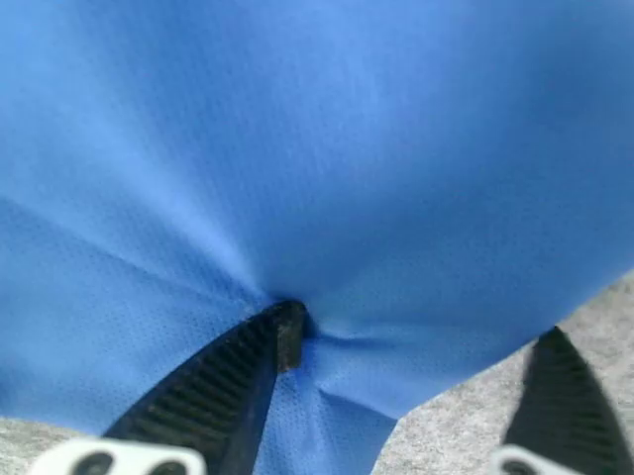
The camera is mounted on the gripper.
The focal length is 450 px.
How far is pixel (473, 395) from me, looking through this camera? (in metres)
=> Approximately 0.139 m.
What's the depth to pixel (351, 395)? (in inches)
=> Close to 5.6 in.
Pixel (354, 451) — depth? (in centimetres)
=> It's about 14.7 cm away.
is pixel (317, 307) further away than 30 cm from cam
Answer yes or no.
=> no
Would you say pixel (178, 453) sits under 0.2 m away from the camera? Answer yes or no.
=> yes
